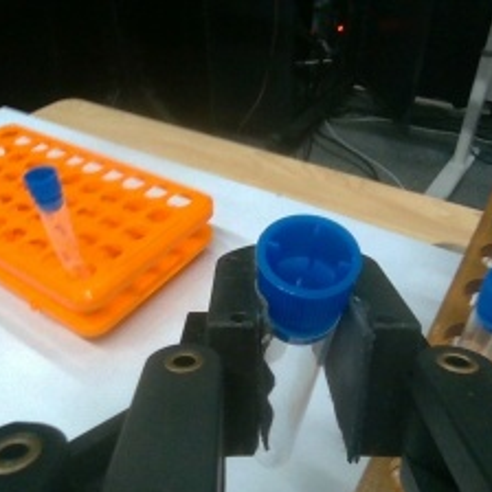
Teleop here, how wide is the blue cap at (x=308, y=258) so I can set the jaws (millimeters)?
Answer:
Best guess: 16mm.
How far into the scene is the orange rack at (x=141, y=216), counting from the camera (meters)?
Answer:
The depth is 0.320m.
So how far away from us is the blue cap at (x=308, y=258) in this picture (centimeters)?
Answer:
I'd say 8.6cm.
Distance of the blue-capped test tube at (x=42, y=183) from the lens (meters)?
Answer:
0.231m.
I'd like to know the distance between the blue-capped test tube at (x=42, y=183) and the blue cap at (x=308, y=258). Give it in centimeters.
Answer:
roughly 18.5cm
